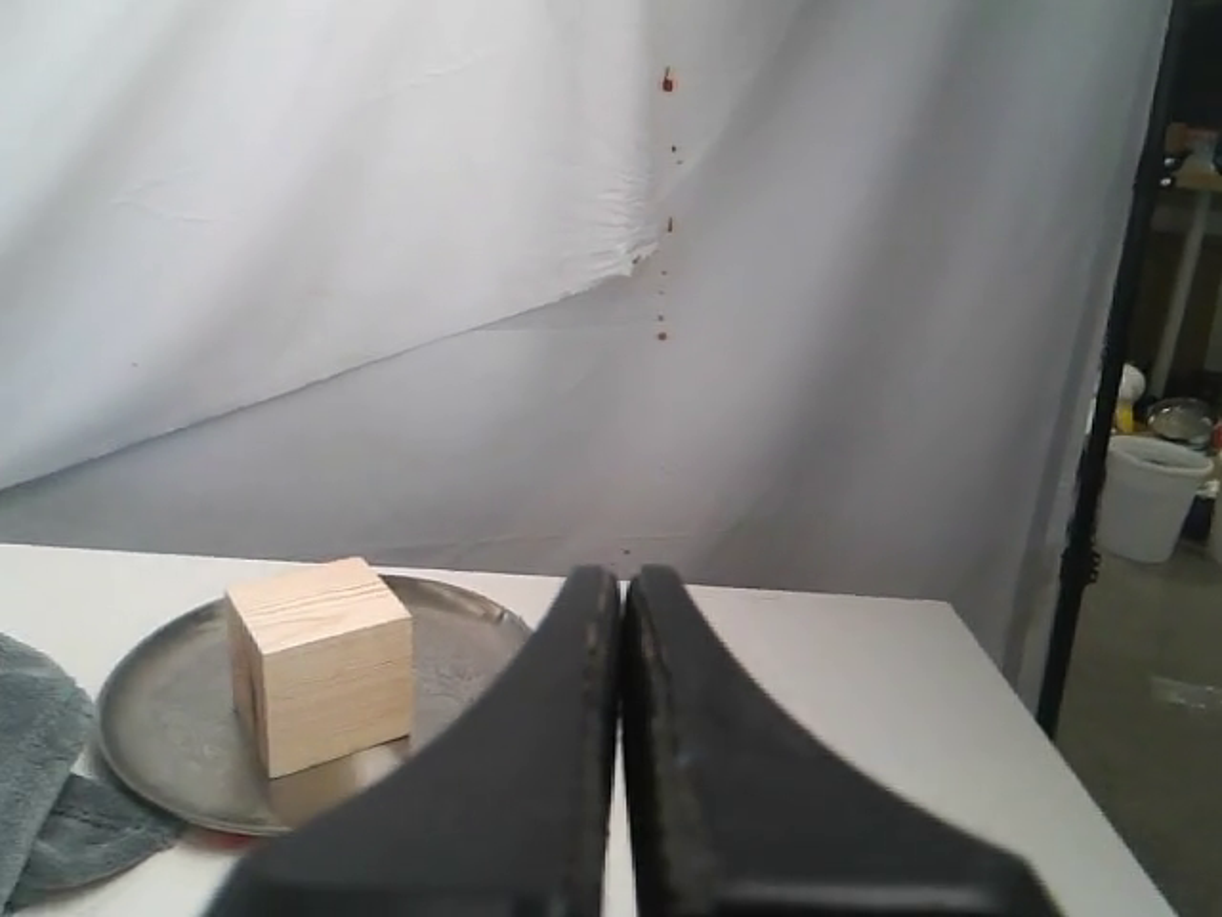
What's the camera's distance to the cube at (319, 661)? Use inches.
20.0 inches
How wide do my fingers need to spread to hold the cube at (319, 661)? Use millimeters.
102 millimeters
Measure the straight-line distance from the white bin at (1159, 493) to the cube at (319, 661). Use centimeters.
283.5 centimeters
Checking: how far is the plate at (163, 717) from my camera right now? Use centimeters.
54.9 centimeters
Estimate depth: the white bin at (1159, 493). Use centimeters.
274.1 centimeters
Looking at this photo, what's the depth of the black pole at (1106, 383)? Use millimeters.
996 millimeters
